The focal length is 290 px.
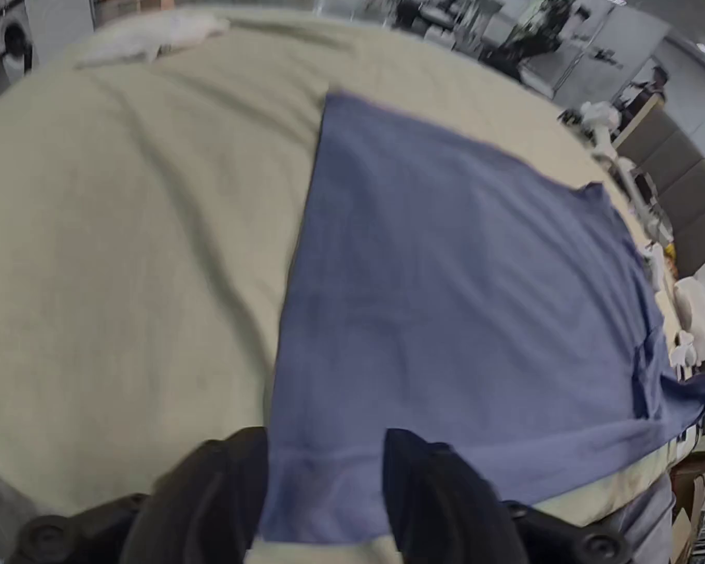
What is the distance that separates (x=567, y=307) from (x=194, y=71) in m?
0.55

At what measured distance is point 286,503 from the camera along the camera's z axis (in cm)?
12.7

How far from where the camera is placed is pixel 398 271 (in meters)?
0.22

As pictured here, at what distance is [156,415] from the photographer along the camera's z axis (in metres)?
0.13

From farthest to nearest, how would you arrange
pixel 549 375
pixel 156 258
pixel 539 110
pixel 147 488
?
pixel 539 110, pixel 549 375, pixel 156 258, pixel 147 488

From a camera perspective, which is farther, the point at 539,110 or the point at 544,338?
the point at 539,110

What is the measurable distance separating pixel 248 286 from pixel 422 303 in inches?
4.78

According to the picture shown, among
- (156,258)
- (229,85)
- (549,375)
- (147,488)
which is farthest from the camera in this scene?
(229,85)

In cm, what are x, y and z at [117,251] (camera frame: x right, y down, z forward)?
(-16.7, -2.6, 16.6)

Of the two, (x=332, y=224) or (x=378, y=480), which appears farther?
(x=332, y=224)

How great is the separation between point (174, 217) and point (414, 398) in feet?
0.70

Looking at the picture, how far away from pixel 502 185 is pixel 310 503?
1.256ft

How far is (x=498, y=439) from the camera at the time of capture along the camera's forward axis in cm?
17.6

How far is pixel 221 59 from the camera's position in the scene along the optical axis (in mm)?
335

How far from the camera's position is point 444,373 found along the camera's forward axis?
188 millimetres

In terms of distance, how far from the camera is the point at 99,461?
0.339 ft

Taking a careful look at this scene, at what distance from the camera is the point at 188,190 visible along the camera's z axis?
0.20m

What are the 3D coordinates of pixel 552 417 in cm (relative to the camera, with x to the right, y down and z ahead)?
(17.5, 11.0, 19.7)

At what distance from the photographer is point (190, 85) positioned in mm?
284

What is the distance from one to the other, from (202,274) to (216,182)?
87mm

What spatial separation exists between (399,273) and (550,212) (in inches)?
11.52

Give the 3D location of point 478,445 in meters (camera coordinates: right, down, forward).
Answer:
(0.090, 0.110, 0.170)

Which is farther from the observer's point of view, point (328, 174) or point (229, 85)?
point (229, 85)
